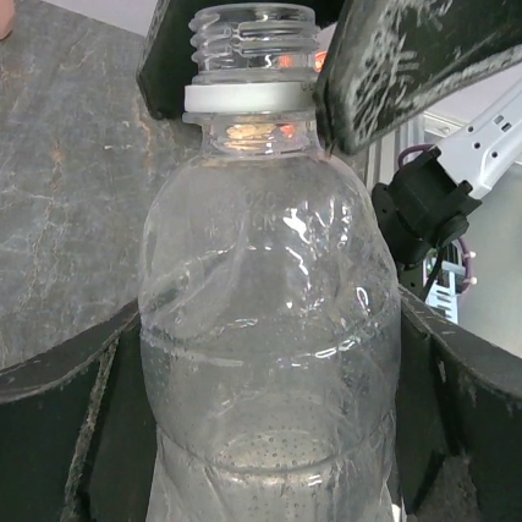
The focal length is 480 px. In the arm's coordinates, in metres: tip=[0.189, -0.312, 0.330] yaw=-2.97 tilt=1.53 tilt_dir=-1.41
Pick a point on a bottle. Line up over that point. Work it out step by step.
Bottle: pixel (269, 302)
Spot straight below the gripper: (278, 290)
Offset right in the image ~ -0.012 m
Offset up in the image ~ -0.031 m
Image right, in the arm's axes = (cos(yaw), sin(yaw)) = (cos(-2.97), sin(-2.97)) = (-0.985, -0.171)
Image up, in the arm's axes = (-sin(yaw), cos(yaw)) = (0.171, -0.985)
Move = offset right * image right + offset up * image up = -0.012 * (-0.985, -0.171) + (-0.031) * (0.171, -0.985) = (0.007, 0.033) m
New position = tip + move = (0.189, -0.312) + (0.007, 0.033) = (0.196, -0.279) m
Distance to move = sqrt(0.007**2 + 0.033**2) = 0.034 m
Lined up to begin with (within 0.02 m)? 0.034 >= 0.02, so no
